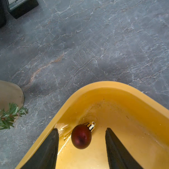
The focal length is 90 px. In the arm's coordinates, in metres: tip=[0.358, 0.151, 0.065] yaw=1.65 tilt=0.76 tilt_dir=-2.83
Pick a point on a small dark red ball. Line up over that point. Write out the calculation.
Small dark red ball: at (81, 137)
Where the gripper would land: (88, 129)
Error right in the picture ≈ -0.008 m
Error up in the picture ≈ -0.008 m
Picture right, in the arm's axes = (cos(yaw), sin(yaw)) = (cos(1.65), sin(1.65)) = (-0.079, 0.997)
Picture up, in the arm's axes = (-sin(yaw), cos(yaw)) = (-0.997, -0.079)
Move = error right · picture right + error up · picture up = -0.008 · (-0.079, 0.997) + (-0.008) · (-0.997, -0.079) = (0.009, -0.007) m
Target = tip + move = (0.358, 0.151) + (0.009, -0.007) = (0.367, 0.144) m
Length of the move = √(0.009² + (-0.007)²) = 0.011 m
Lined up before moving (within 0.02 m)? 0.011 < 0.02, so yes
